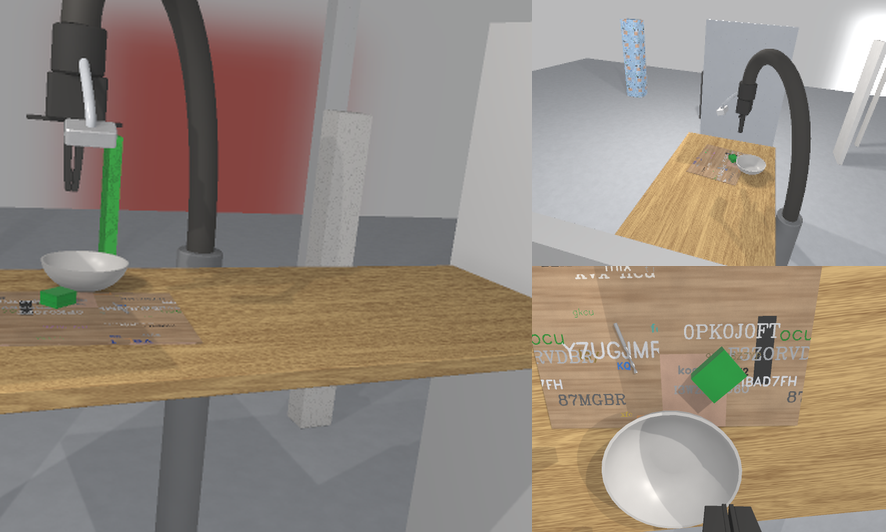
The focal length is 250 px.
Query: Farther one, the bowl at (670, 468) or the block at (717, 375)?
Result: the bowl
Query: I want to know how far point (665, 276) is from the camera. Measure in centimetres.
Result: 22.0 cm
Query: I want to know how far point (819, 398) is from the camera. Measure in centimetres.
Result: 27.7 cm
